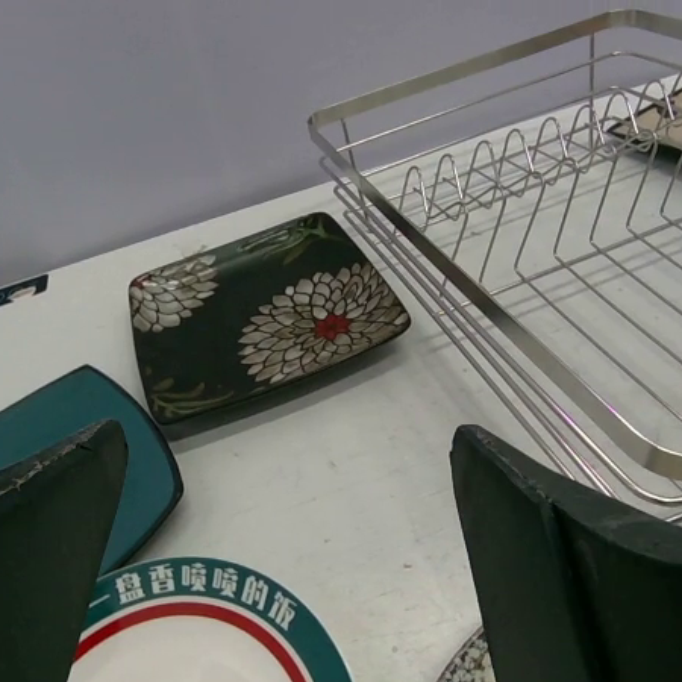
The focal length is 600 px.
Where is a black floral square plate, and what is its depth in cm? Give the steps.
Location: (246, 317)
Edge pixels: (136, 357), (376, 271)
Size in the image = sqrt((376 - 136)^2 + (357 - 271)^2) = 255 px
Real size ≈ 19.7 cm
Depth = focal length * real size / size in the image = 600 * 19.7 / 255 = 46.4 cm
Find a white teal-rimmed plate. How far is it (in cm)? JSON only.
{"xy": [194, 643], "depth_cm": 29.9}
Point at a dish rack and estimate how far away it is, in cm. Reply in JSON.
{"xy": [613, 279], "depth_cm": 43.7}
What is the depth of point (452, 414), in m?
0.379
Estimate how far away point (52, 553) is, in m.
0.108
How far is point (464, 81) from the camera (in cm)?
61.0
